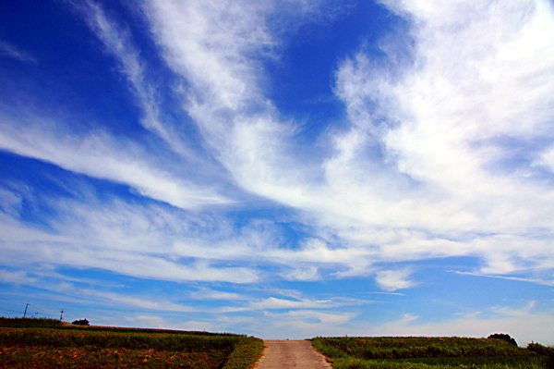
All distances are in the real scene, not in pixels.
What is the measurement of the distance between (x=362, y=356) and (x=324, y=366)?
11.6m

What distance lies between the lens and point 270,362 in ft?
67.7

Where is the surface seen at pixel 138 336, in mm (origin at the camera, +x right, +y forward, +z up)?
(-13959, 28438, -15211)

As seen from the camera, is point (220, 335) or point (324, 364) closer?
point (324, 364)

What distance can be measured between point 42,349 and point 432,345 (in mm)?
38601

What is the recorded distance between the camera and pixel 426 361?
24.6m

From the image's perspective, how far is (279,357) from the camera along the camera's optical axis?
22.5 m

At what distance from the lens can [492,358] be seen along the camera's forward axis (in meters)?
27.6

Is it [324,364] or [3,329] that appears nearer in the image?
[324,364]

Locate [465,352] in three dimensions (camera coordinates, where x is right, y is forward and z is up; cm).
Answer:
(2091, 3134, -1861)

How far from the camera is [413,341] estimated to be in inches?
1289

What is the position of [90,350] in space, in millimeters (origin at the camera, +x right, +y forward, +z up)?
(-16801, 25438, -14851)

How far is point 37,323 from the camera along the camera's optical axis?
3722cm

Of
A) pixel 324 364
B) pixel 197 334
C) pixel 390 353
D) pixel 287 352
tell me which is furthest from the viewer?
pixel 197 334

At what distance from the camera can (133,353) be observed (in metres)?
24.4

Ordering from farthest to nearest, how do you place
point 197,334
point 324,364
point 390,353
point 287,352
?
point 197,334 → point 390,353 → point 287,352 → point 324,364

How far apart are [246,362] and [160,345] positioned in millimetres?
11459

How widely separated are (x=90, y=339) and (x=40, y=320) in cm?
1755

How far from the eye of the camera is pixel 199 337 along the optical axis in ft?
96.9

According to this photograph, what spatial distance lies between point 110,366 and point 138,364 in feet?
6.79

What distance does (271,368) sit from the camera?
18984 millimetres

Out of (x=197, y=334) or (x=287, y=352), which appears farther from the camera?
(x=197, y=334)

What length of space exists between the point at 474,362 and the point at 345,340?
38.9ft
